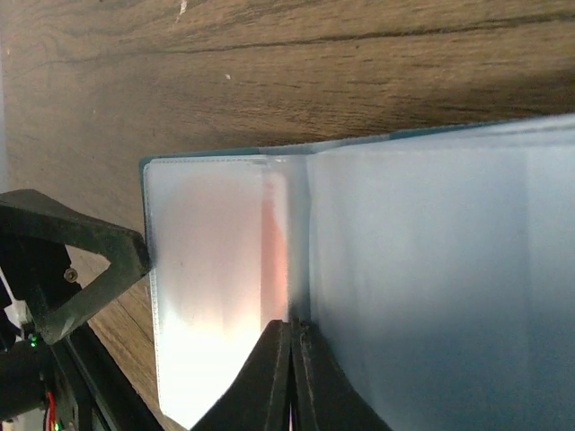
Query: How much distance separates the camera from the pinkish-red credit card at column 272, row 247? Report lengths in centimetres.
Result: Maybe 9.7 cm.
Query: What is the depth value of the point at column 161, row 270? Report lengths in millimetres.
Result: 132 mm.
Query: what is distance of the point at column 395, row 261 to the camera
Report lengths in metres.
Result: It's about 0.072 m away.
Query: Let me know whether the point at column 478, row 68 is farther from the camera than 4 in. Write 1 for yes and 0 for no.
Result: 0
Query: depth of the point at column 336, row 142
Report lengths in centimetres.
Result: Roughly 8.8 cm from the viewpoint.
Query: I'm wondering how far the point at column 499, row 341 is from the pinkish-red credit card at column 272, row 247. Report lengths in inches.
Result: roughly 2.2 in
